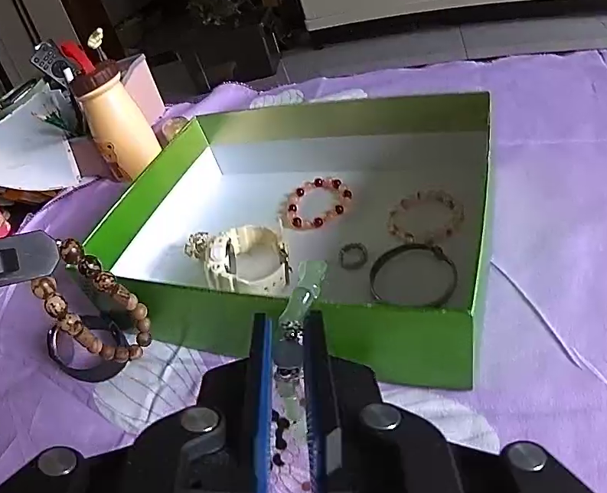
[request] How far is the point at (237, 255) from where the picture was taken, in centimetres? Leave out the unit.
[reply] 37.3
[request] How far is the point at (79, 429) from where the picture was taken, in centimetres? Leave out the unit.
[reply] 29.2
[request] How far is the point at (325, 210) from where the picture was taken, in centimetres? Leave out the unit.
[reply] 39.1
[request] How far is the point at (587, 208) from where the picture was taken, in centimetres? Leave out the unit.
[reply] 30.6
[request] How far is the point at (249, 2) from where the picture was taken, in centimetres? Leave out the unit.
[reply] 186.6
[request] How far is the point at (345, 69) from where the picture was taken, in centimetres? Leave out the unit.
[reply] 167.4
